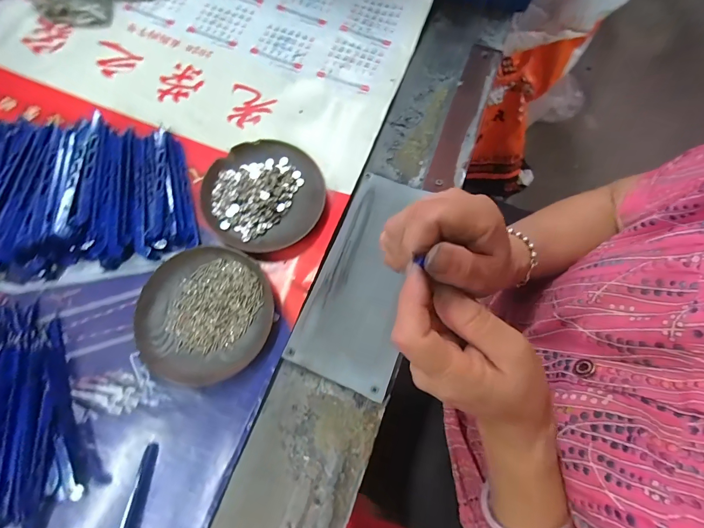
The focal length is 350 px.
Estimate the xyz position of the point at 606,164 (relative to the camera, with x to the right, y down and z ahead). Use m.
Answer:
(1.178, -0.461, 1.625)

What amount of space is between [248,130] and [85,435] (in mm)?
313

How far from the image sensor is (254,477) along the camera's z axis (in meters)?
0.283

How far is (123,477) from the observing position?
0.921 feet

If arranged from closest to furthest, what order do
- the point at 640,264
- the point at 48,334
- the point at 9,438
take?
the point at 640,264 < the point at 9,438 < the point at 48,334

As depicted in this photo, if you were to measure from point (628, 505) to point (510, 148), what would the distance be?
781 mm

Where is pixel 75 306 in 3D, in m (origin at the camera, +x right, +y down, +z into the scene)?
(-0.250, 0.038, 0.317)

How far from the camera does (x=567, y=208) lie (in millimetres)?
342

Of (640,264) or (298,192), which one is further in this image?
(298,192)

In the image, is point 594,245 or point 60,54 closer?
point 594,245

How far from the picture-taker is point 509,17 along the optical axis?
16.79 inches

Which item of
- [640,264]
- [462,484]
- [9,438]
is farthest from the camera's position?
[462,484]

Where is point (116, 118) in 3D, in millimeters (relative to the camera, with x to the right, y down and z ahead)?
(-249, -154, 370)

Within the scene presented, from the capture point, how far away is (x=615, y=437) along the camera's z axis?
21.7 cm

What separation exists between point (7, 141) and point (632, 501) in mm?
552

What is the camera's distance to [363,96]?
0.385 m

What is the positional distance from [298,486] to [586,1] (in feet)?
3.061

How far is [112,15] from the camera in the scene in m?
0.403

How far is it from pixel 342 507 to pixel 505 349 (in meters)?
0.193

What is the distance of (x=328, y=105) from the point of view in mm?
383

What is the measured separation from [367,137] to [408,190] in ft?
0.246

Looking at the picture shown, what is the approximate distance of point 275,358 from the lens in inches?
11.97

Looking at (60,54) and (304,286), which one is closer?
(304,286)
